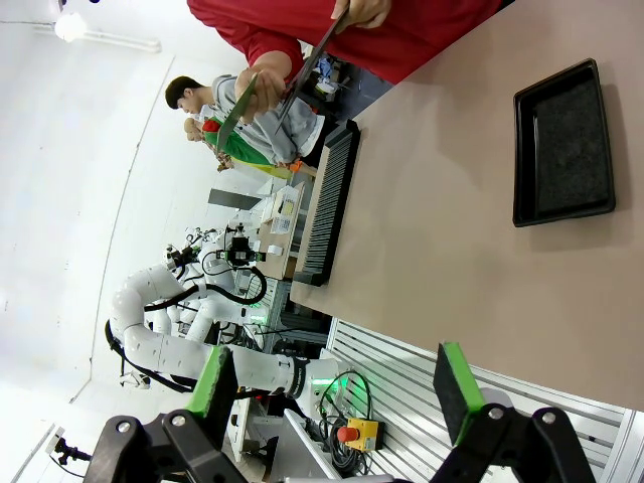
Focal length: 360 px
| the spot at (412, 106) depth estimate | 75.4cm |
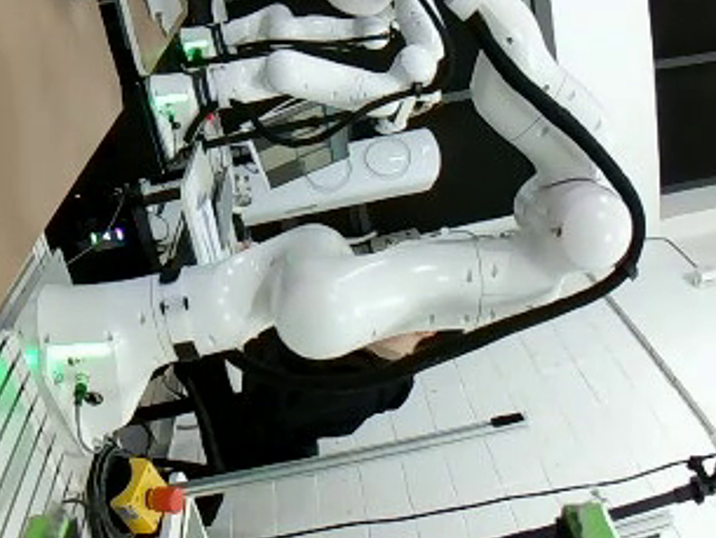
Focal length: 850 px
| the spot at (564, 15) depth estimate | 467.6cm |
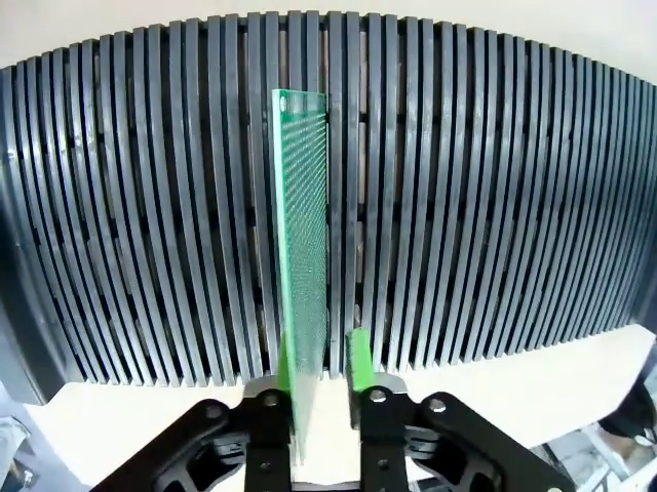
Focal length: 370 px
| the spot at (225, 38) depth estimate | 12.7cm |
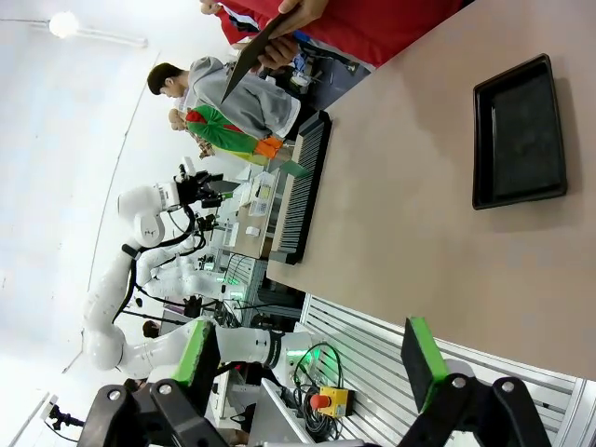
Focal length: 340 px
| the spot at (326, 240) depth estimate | 85.0cm |
